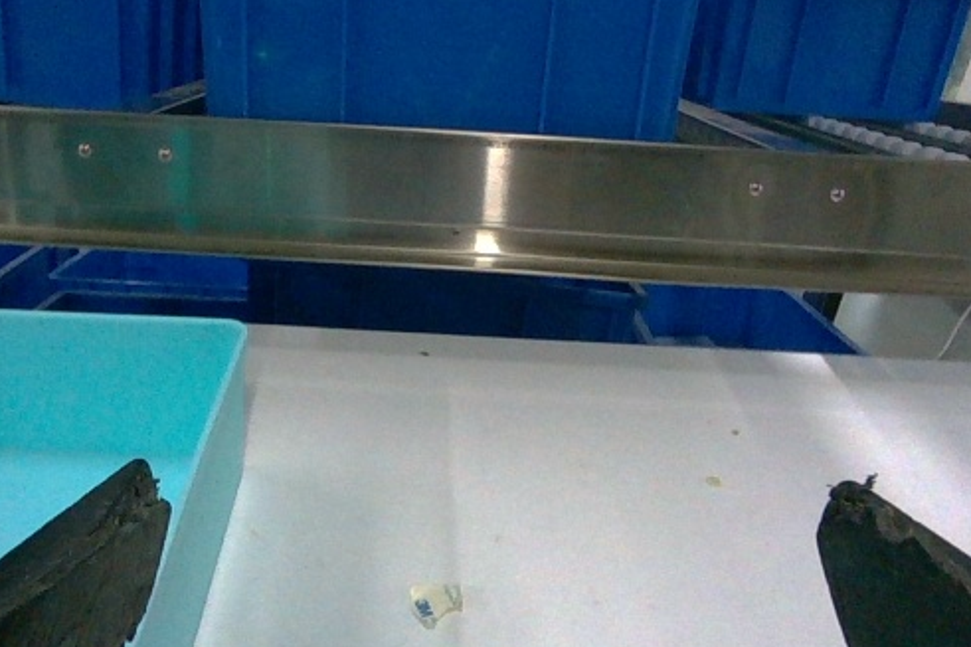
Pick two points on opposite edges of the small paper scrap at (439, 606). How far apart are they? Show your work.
Real size ≈ 2.5 cm
Opposite edges: (412, 606), (461, 606)
Size in pixels = 461 - 412 = 49 px
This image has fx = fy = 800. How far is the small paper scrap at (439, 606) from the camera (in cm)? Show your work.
Depth = focal length × real size / size in pixels = 800 × 2.5 / 49 = 40.8 cm
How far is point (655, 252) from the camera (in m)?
0.563
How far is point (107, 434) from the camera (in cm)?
47.1
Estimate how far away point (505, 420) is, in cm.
54.4
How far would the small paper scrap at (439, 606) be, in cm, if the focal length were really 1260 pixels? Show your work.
Depth = focal length × real size / size in pixels = 1260 × 2.5 / 49 = 64.3 cm
